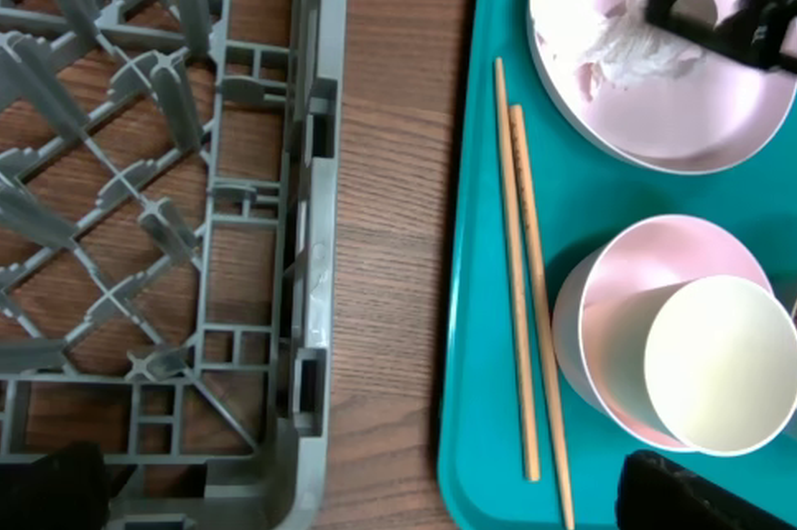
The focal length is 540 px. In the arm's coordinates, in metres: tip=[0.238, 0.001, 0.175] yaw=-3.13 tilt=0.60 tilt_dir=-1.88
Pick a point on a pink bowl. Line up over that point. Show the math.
Pink bowl: at (672, 249)
Spot straight below the gripper: (305, 408)
Error right in the image ~ 0.204 m
Error up in the image ~ 0.076 m
Image right, in the arm's axes = (cos(yaw), sin(yaw)) = (cos(-3.13), sin(-3.13)) = (-1.000, -0.012)
Image up, in the arm's axes = (-sin(yaw), cos(yaw)) = (0.012, -1.000)
Move = error right * image right + error up * image up = 0.204 * (-1.000, -0.012) + 0.076 * (0.012, -1.000) = (-0.203, -0.078) m
New position = tip + move = (0.238, 0.001) + (-0.203, -0.078) = (0.035, -0.077) m
Distance to move = sqrt((-0.203)**2 + (-0.078)**2) = 0.217 m
Lined up before moving (within 0.02 m)? 0.217 >= 0.02, so no
